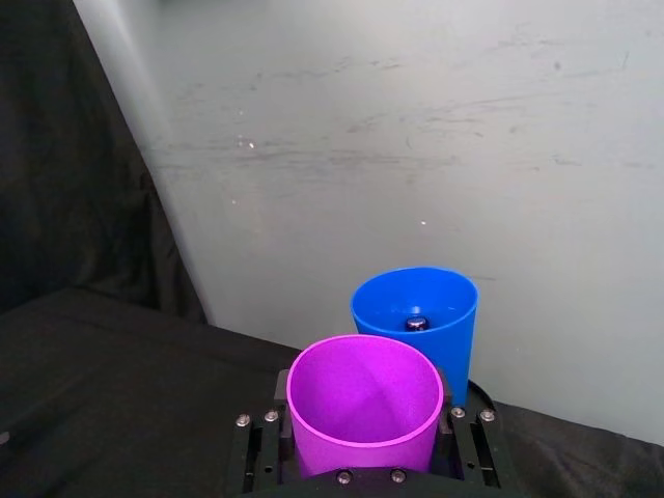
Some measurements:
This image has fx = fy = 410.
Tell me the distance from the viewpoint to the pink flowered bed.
I can't answer that: there isn't a pink flowered bed in the photo.
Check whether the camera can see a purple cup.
Yes
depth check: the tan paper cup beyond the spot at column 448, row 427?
This image doesn't seem to have a tan paper cup in it.
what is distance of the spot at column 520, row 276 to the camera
0.613 metres
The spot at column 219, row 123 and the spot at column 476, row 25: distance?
0.487 metres
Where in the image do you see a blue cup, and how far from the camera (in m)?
column 420, row 315, 0.229 metres
